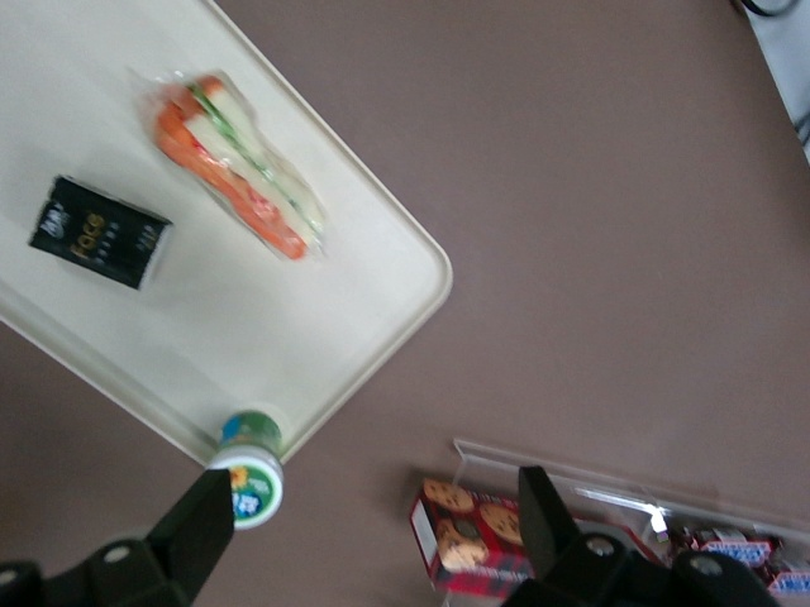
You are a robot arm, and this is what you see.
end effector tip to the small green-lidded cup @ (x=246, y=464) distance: 8.4 inches
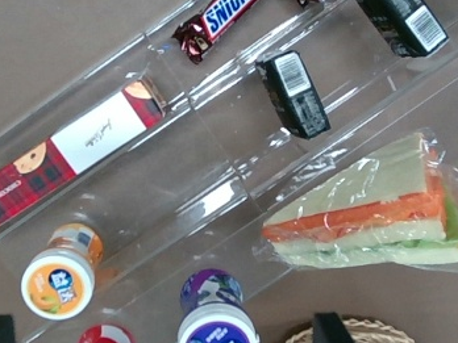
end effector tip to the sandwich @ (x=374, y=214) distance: 8.8 inches
